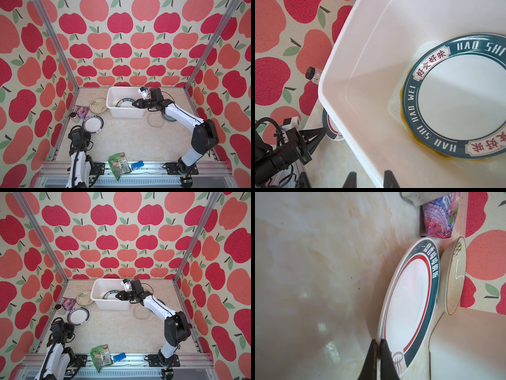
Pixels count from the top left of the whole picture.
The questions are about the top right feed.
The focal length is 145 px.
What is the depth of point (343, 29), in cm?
24.8
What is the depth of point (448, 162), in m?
0.228
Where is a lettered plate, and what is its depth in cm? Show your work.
Pixel: (474, 98)
Edges: (457, 37), (493, 155)
Span in pixels = √((493 − 457)² + (155 − 37)²) = 123 px
Real span ≈ 17.0 cm
Distance from the camera = focal length × real span ÷ span in pixels = 145 × 17.0 ÷ 123 = 20.0 cm
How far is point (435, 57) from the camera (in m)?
0.265
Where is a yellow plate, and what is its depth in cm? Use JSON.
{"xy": [414, 137], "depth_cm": 26.0}
